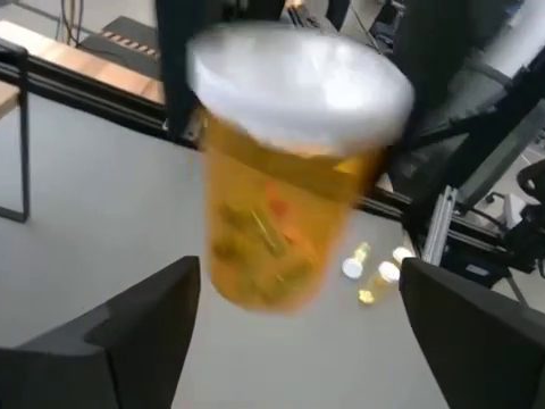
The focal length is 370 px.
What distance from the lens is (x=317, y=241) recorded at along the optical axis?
0.088 meters

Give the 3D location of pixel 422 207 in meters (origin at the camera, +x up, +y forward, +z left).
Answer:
(-0.005, 0.616, -0.251)

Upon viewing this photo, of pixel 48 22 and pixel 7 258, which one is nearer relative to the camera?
pixel 7 258

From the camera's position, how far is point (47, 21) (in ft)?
7.663

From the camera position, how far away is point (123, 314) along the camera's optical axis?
0.227 ft

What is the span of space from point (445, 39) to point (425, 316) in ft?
0.213

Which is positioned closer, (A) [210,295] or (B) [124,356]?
(B) [124,356]

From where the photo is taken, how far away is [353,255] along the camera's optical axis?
52.1 centimetres

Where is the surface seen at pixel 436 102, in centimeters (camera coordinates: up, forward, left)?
(2.3, 8.2, -3.7)

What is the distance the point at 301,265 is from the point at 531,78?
53.2 centimetres

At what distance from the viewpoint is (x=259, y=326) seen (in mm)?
385

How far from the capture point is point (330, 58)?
7.9 cm

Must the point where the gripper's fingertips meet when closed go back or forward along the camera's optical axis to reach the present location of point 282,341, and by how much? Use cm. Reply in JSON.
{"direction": "forward", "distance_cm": 27.4}

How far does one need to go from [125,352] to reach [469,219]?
766 mm

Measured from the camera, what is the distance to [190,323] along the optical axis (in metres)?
0.095

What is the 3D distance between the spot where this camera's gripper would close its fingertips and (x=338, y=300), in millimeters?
370

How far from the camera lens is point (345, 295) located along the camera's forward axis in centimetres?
46.7

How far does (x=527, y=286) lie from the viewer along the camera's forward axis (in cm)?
223.9

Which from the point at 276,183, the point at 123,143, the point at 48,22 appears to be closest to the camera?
the point at 276,183

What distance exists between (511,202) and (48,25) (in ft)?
8.975

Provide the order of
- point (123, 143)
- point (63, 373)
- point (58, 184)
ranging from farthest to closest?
point (123, 143) > point (58, 184) > point (63, 373)

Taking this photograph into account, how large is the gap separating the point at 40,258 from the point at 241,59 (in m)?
0.355

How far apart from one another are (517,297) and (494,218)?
177.9 cm

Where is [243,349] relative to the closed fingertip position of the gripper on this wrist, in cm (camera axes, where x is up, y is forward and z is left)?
(-12.2, 25.0, 3.8)

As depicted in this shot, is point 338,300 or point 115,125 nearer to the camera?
point 338,300

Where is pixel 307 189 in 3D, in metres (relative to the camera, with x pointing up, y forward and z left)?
(0.003, 0.076, -0.007)

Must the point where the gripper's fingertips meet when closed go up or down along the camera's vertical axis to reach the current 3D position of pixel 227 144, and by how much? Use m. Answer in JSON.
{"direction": "up", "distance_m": 0.032}
